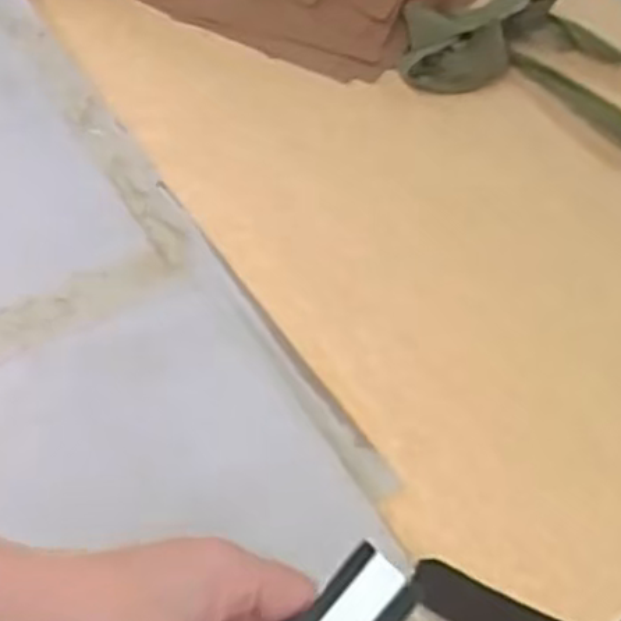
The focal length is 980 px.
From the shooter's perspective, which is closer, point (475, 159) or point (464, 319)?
point (464, 319)

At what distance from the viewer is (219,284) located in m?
0.608

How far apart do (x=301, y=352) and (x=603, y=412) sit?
17.5 cm

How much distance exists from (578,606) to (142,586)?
9.29 inches

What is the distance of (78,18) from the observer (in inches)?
30.19

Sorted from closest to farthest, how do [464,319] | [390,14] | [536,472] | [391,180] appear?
[536,472] → [464,319] → [391,180] → [390,14]

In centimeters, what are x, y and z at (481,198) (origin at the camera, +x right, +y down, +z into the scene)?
(11.1, -7.4, 64.9)

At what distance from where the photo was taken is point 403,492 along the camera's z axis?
521mm

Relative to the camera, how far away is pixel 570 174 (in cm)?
66.6

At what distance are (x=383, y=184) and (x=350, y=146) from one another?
0.152 feet

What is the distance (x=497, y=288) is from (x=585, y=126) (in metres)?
0.169

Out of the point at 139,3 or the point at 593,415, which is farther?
the point at 139,3

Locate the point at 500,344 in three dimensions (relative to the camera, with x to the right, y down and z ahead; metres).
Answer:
(0.111, 0.020, 0.587)

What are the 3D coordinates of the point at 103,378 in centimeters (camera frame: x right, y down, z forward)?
(-12.0, 3.9, 56.1)

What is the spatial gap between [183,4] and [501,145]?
11.18 inches

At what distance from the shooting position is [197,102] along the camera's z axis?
28.46 inches

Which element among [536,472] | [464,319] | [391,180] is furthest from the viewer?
[391,180]

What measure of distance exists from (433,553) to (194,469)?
0.437 ft

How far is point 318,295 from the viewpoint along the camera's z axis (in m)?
0.609

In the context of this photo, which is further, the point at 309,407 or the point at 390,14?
the point at 390,14

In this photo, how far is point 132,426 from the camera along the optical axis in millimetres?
544

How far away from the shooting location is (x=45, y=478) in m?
0.524

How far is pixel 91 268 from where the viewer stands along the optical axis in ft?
1.985
